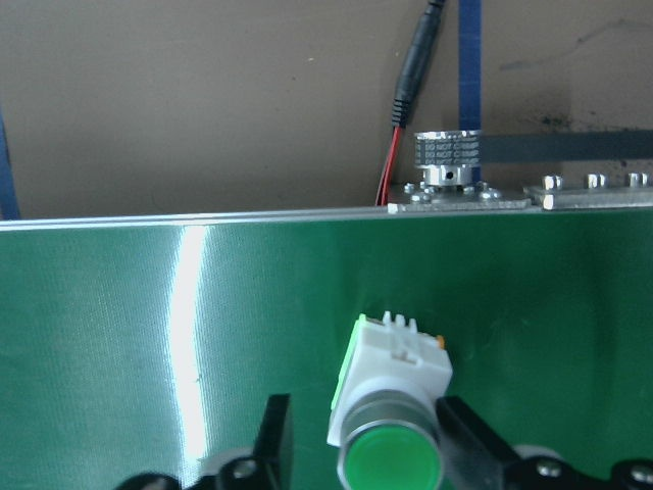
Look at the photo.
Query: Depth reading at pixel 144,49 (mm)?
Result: 231
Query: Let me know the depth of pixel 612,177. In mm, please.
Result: 170
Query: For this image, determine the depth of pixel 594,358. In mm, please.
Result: 172
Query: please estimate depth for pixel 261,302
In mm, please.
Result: 180
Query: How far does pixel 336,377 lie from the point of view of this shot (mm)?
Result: 184
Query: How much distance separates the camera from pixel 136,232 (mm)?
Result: 179
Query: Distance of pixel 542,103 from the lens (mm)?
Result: 219
